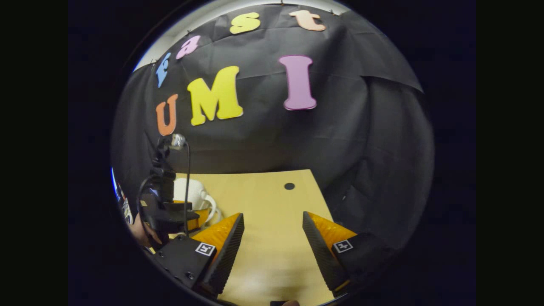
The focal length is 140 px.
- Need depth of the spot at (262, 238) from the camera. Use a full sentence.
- In camera coordinates, the spot at (262, 238) has a depth of 42.9 cm.
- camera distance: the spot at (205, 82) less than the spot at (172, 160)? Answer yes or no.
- Yes
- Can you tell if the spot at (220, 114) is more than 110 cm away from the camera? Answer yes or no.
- No
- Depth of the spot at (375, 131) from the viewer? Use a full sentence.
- The distance from the camera to the spot at (375, 131) is 64.5 cm.
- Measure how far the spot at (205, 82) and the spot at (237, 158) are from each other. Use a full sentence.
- The spot at (205, 82) and the spot at (237, 158) sit about 56.2 cm from each other.
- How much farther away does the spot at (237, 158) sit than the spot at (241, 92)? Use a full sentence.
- How much farther the spot at (237, 158) is than the spot at (241, 92) from the camera: 20.8 cm.
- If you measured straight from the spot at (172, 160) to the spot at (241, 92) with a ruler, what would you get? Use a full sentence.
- Taking depth into account, the spot at (172, 160) and the spot at (241, 92) are 75.0 cm apart.
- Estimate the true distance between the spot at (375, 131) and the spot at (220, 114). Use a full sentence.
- In the real scene, the spot at (375, 131) and the spot at (220, 114) are separated by 91.9 cm, point to point.
